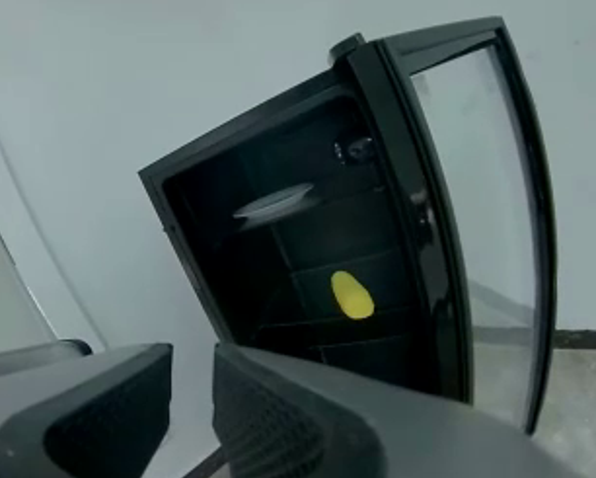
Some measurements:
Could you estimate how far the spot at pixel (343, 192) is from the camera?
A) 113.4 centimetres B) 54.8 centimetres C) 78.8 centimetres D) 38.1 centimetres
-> B)
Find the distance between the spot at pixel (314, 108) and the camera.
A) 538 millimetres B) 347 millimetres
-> B)
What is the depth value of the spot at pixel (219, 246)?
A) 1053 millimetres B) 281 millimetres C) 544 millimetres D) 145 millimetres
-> C)
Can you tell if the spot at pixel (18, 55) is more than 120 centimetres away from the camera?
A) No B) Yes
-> A)
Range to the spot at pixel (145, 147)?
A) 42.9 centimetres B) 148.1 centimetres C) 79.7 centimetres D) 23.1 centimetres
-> C)
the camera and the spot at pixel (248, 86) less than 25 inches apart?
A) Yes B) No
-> B)
